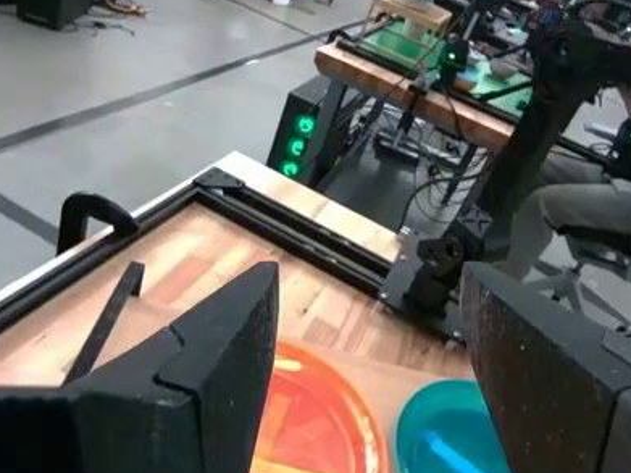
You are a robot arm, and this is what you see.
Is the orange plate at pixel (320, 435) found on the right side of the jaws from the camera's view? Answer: no
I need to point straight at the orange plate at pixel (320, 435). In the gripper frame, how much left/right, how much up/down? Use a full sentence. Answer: In the end effector's frame, pointing the fingers straight at the orange plate at pixel (320, 435) calls for a shift of 17 millimeters to the left and 215 millimeters down.
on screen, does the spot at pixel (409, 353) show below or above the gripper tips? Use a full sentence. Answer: The spot at pixel (409, 353) appears below the gripper tips in the 2D image.
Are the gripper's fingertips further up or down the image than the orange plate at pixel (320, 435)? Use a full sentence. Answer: The gripper's fingertips are further up in the image.
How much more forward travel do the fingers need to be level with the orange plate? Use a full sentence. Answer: The along-axis distance from the fingertips to the orange plate works out to 177 millimeters.
